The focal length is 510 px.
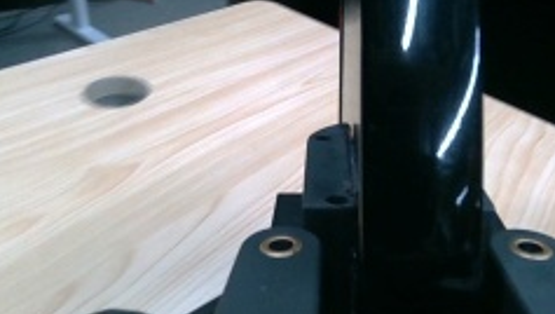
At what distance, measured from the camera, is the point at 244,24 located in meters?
0.55

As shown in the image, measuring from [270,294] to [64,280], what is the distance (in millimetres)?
238

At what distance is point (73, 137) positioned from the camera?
0.37m

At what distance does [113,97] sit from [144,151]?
76mm

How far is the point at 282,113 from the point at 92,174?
15.0 cm

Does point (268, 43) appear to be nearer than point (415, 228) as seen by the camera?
No

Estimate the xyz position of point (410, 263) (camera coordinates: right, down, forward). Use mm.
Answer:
(17, 14, 65)

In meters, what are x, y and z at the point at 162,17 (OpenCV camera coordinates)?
(-0.444, -0.547, 2.023)

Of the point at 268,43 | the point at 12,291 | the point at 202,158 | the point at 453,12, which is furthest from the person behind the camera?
the point at 268,43

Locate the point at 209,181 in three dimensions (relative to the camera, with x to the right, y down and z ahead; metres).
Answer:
(-0.044, 0.016, 0.341)

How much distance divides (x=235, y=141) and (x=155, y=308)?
5.79 inches

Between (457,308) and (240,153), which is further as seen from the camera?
(240,153)

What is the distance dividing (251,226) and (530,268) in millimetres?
251

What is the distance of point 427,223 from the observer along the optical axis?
0.212 ft

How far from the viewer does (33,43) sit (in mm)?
1808

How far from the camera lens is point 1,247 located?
0.941 feet

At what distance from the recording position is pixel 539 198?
34.9 centimetres

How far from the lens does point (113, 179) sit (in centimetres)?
33.6

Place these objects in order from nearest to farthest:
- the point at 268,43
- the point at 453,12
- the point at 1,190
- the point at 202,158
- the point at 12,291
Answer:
1. the point at 453,12
2. the point at 12,291
3. the point at 1,190
4. the point at 202,158
5. the point at 268,43

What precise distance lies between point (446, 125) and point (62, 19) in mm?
2052

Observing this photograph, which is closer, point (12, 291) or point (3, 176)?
point (12, 291)

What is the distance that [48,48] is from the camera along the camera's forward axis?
1.79 meters

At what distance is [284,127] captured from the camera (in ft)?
1.30
